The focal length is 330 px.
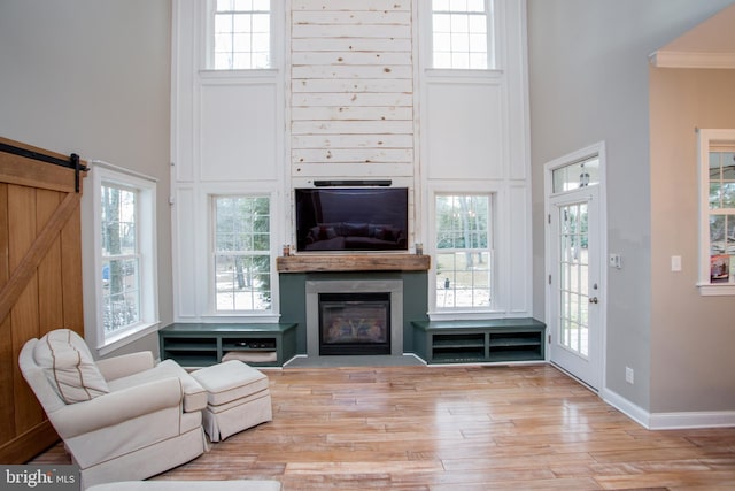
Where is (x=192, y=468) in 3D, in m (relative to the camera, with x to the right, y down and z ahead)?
(-1.14, 1.45, 2.15)

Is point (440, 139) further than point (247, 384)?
Yes

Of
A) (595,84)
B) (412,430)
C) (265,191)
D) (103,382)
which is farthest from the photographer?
(265,191)

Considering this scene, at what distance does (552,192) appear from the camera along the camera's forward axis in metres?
3.84

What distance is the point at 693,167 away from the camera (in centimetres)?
254

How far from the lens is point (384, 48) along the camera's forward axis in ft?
13.8

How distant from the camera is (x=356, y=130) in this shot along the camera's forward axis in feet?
13.8

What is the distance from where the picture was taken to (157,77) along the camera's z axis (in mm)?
3926

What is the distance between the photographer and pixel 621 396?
2824mm

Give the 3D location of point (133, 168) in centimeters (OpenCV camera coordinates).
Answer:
(-250, -82, 352)

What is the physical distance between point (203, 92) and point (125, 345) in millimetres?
3096

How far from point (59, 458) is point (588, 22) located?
565cm

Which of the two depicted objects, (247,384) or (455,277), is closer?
(247,384)

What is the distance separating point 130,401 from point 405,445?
1821 mm

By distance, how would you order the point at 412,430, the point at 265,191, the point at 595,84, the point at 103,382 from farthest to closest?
the point at 265,191, the point at 595,84, the point at 412,430, the point at 103,382

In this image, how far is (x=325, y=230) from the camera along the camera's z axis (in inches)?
160

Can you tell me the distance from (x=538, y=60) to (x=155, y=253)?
5.20 meters

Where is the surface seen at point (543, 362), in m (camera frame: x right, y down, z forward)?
(2.08, 1.38, 3.89)

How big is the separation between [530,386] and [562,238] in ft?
5.37

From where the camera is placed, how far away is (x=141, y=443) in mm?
2051

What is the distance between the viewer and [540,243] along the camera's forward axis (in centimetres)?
404

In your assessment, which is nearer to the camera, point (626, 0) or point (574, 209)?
point (626, 0)

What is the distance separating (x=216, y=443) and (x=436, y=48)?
494 cm
